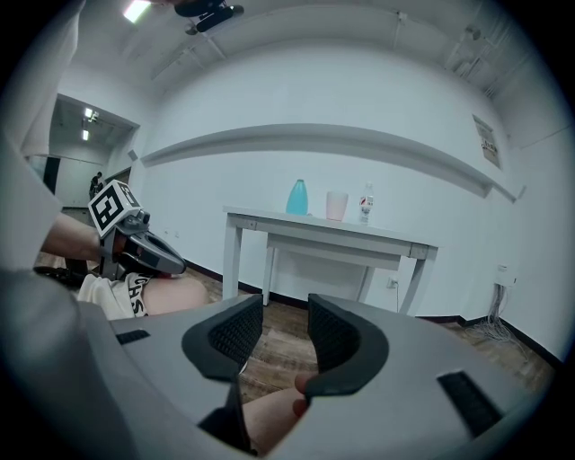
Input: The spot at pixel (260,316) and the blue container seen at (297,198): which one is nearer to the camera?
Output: spot at pixel (260,316)
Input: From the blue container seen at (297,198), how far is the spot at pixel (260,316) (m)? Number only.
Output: 0.430
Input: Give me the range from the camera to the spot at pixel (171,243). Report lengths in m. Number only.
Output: 1.571
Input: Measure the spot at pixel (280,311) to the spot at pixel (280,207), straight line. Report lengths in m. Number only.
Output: 0.875
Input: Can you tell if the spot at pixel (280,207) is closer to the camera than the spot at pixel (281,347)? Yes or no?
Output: no
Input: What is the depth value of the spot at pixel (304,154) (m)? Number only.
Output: 1.044
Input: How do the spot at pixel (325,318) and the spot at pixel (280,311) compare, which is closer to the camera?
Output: spot at pixel (325,318)
